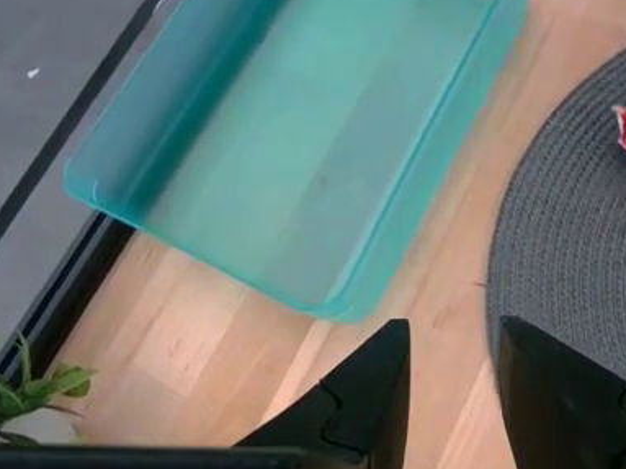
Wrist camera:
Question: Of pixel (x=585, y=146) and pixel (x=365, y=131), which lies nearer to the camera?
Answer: pixel (x=585, y=146)

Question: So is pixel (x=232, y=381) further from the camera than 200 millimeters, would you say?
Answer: yes

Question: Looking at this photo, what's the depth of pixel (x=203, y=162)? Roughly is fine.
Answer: approx. 372 millimeters

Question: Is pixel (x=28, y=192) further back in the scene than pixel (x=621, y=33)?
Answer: yes

